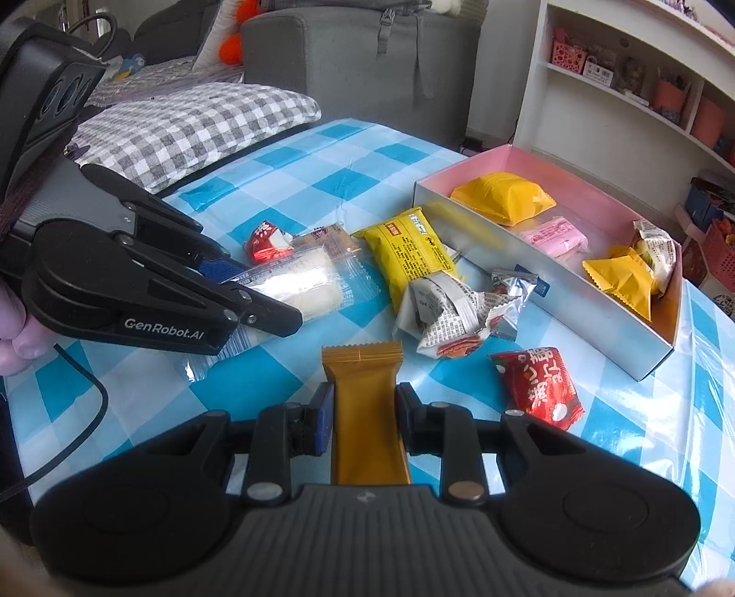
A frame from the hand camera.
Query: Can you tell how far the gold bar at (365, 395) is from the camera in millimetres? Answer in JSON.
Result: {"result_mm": 137}
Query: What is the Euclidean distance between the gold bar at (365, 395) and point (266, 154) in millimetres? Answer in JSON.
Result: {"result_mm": 381}
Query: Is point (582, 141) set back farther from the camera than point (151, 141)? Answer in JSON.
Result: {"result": true}
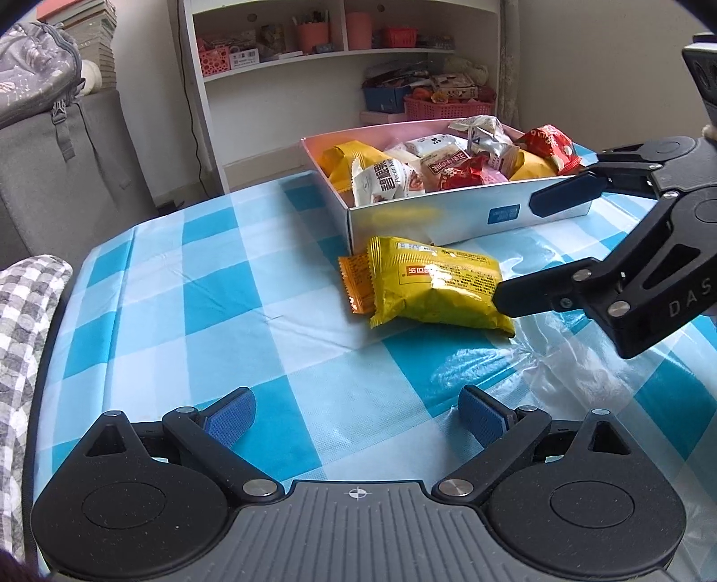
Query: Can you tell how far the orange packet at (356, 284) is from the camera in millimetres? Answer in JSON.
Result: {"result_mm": 208}
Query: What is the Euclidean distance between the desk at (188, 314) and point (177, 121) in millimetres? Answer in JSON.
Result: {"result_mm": 1008}
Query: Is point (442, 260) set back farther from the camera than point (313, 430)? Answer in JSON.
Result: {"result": true}
